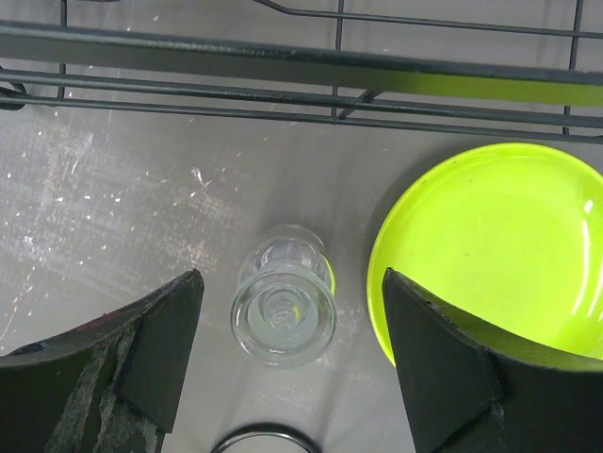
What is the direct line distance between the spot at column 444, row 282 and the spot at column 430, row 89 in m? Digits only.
0.170
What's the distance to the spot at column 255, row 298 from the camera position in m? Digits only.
0.126
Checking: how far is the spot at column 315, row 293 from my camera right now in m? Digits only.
0.128
